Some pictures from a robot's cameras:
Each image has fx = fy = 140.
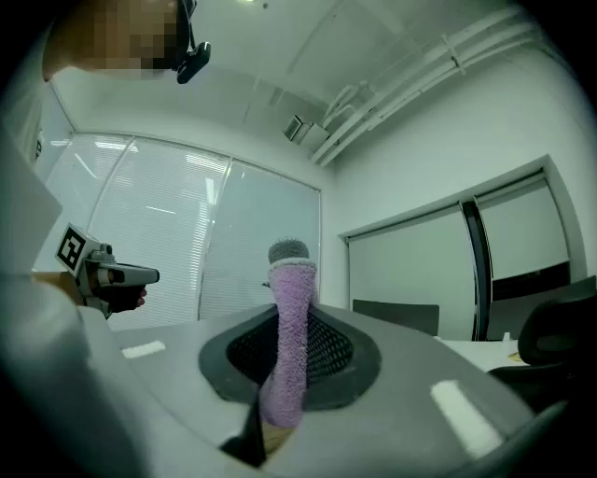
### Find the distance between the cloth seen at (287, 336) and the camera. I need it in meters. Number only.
0.08

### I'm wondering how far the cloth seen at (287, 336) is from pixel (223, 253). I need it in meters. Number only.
1.32

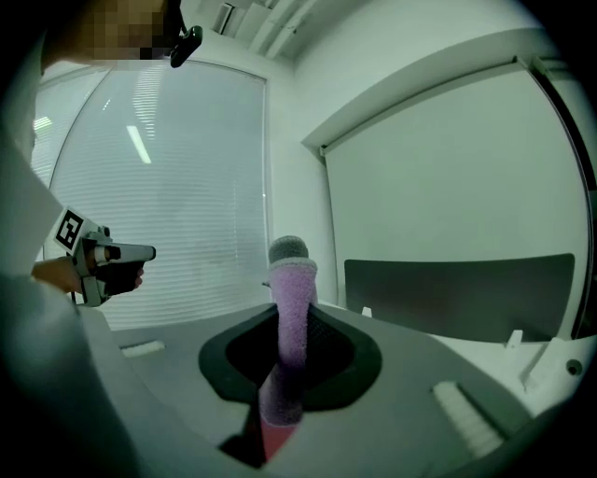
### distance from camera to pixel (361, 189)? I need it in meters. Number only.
0.77

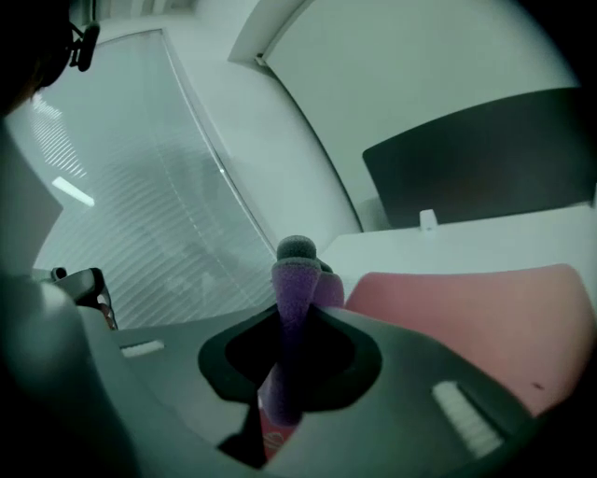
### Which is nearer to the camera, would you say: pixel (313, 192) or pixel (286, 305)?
pixel (286, 305)

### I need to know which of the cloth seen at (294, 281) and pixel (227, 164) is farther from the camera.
pixel (227, 164)

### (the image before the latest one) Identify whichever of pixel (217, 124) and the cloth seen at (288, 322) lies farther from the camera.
pixel (217, 124)

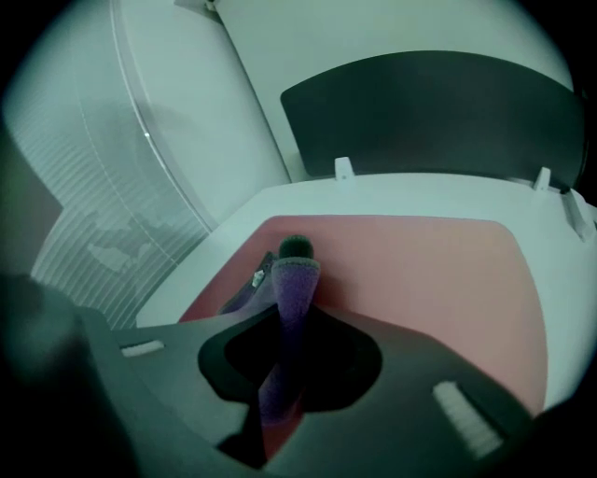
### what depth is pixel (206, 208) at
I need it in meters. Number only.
0.41

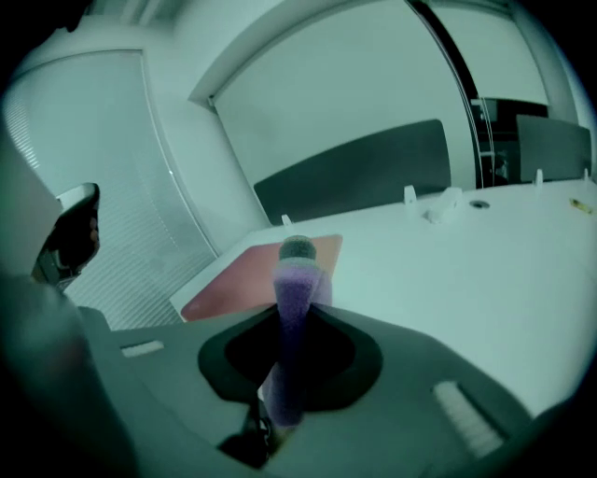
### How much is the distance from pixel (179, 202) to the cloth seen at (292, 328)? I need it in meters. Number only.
0.88

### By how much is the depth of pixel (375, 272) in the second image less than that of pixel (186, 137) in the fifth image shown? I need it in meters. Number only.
0.13

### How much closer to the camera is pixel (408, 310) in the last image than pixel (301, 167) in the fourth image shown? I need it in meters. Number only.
0.42

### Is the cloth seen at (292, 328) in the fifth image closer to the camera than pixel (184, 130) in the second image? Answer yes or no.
yes

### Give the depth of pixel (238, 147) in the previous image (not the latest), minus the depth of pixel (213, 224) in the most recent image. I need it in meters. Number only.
-0.29

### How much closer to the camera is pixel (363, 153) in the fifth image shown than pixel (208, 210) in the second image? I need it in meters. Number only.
0.16

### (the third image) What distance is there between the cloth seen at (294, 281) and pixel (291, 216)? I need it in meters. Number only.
0.43

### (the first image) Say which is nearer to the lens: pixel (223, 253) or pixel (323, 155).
pixel (223, 253)

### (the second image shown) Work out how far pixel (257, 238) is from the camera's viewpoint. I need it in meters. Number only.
0.72

